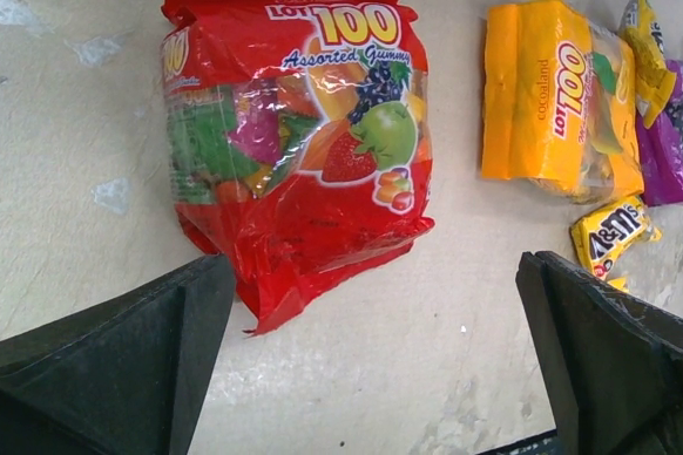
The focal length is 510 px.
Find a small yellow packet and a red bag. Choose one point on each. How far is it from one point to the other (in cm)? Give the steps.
Small yellow packet: pixel (641, 29), depth ~ 45.6 cm
Red bag: pixel (296, 67), depth ~ 21.6 cm
Gap across the image ~ 27.6 cm
Depth gap = 45.6 - 21.6 = 24.0 cm
Straight-line distance = sqrt(gap across the image**2 + depth gap**2) = sqrt(27.6**2 + 24.0**2) = 36.6 cm
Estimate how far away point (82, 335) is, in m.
0.084
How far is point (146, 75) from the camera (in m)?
0.252
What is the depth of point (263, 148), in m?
0.214
